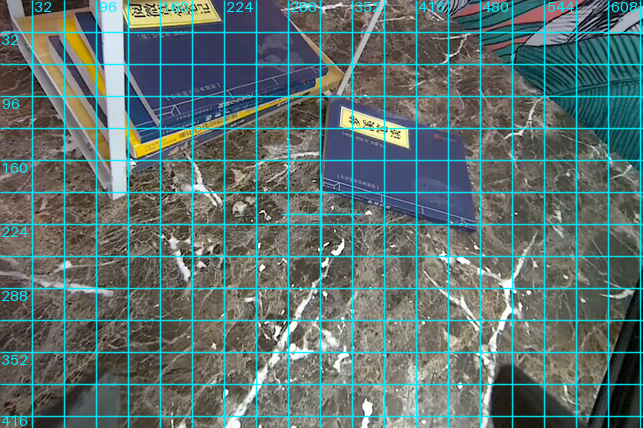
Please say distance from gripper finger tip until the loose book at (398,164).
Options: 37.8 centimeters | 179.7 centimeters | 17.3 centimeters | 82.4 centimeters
37.8 centimeters
